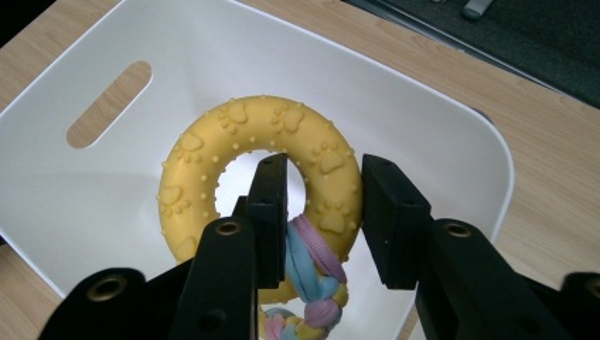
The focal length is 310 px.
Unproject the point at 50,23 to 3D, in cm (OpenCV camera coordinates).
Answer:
(-33.4, -19.6, 40.9)

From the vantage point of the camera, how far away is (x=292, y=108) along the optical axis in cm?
9.9

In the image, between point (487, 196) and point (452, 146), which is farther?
point (452, 146)

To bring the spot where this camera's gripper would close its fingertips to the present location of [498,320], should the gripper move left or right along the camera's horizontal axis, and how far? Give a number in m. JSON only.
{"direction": "right", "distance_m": 0.022}

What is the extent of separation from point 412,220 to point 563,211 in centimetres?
29.3

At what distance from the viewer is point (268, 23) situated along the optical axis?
19.0 centimetres

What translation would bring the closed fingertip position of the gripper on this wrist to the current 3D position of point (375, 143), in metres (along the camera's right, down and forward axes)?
(0.050, -0.027, 0.125)

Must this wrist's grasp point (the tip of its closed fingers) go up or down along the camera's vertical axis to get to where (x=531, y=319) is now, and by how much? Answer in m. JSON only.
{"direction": "down", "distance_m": 0.017}

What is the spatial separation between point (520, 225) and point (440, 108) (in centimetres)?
18.4

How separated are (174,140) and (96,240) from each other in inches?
4.59

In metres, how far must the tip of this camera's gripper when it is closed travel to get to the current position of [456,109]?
0.09

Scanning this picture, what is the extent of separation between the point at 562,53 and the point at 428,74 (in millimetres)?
1083

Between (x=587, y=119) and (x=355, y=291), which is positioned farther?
(x=587, y=119)

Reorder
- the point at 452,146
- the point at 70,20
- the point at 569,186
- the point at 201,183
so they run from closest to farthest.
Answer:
the point at 201,183, the point at 452,146, the point at 569,186, the point at 70,20

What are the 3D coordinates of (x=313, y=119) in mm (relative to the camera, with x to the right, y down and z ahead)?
(4, -16, 98)

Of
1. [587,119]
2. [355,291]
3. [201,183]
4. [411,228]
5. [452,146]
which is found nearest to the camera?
[411,228]

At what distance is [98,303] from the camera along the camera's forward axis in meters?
0.05

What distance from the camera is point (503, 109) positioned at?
31.5 centimetres

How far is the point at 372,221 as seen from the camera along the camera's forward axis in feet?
0.29

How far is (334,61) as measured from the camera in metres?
0.18

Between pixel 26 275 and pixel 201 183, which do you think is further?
pixel 26 275

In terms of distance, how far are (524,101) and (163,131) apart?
36.4 cm

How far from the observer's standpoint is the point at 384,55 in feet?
1.15

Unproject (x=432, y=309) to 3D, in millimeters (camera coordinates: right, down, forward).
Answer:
(30, 31, 69)

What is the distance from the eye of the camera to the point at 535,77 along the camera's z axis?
102.4 cm

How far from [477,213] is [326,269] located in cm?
11.5

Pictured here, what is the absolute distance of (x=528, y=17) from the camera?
1.11m
